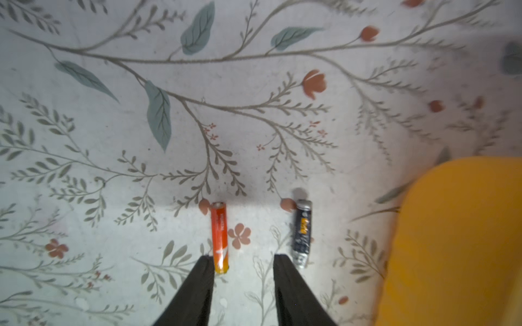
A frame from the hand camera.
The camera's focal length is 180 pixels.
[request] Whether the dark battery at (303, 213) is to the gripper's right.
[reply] Yes.
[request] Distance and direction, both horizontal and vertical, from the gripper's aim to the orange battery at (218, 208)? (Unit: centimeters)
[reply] 2.0 centimeters to the left, 0.9 centimeters up.
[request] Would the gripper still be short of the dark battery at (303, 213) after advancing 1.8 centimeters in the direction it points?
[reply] Yes.
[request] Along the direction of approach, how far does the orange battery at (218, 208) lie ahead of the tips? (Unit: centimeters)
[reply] 3.0 centimeters.
